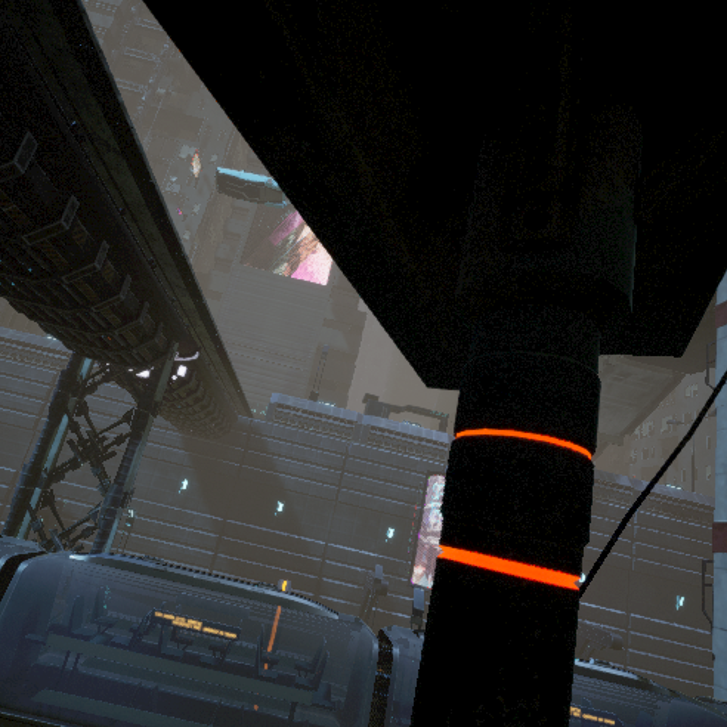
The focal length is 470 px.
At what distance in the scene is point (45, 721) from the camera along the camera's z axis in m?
8.33

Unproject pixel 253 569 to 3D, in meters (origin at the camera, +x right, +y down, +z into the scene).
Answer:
(-6.19, 11.56, 25.37)

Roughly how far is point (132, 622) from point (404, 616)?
1840 centimetres

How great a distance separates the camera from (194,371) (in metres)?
16.9

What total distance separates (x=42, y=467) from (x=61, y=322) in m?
5.60

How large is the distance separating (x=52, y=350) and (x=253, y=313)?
17.1 metres

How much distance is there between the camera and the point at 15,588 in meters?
9.26

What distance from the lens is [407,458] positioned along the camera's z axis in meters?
28.6

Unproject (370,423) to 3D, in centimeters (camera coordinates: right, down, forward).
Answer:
(34, 384, 2957)

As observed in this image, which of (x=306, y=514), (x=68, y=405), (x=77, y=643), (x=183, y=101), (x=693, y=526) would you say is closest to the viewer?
(x=77, y=643)

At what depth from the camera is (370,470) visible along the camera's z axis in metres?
28.0

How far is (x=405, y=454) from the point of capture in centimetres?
2909

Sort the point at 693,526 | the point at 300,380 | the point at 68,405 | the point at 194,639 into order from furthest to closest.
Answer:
the point at 300,380
the point at 693,526
the point at 68,405
the point at 194,639

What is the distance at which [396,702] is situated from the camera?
35.9 feet

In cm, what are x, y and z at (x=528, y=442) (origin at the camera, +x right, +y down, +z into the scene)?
(30, 15, 88)

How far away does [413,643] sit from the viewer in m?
25.6

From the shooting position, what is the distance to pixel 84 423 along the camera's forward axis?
26.5 metres

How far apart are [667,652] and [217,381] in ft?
96.2

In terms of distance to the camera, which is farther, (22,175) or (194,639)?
(194,639)

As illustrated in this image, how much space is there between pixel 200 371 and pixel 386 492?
47.8 ft

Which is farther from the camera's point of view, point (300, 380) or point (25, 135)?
point (300, 380)

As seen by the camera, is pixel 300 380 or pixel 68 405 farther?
pixel 300 380

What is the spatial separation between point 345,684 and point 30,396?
23559mm
